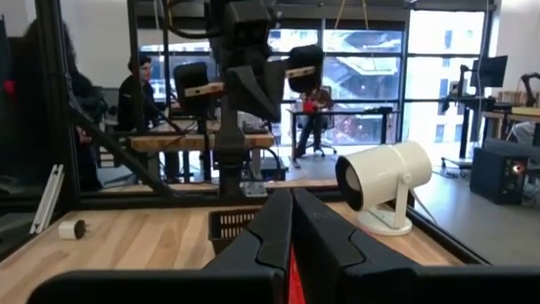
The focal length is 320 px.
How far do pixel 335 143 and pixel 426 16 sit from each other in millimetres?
2151

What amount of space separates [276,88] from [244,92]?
0.037 metres

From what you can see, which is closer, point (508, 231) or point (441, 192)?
point (508, 231)

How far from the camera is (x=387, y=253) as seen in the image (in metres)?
0.063

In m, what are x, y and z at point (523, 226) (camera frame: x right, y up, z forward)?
(1.951, -0.571, 2.453)

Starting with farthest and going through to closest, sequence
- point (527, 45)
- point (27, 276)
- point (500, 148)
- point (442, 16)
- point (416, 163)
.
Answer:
point (442, 16) > point (527, 45) > point (500, 148) > point (416, 163) > point (27, 276)

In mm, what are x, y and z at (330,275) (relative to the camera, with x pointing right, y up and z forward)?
(12, -25, 66)

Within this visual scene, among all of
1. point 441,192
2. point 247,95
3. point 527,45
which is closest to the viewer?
point 247,95

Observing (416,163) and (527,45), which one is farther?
(527,45)

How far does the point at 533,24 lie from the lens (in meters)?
3.835

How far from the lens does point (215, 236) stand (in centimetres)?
53.6

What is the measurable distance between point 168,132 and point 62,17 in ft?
3.980

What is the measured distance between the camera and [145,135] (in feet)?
5.769

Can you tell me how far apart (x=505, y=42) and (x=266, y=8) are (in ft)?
16.191

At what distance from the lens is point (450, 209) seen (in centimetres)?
278.0

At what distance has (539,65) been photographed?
371.1 cm

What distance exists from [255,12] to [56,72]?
519 millimetres

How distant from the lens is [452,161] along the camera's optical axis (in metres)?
3.665

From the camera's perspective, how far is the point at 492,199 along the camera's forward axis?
2.913 m

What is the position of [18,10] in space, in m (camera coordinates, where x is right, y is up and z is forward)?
(-2.615, 1.473, 3.245)

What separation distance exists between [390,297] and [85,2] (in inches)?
165.93

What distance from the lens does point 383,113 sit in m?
4.483

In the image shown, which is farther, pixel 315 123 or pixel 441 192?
pixel 315 123
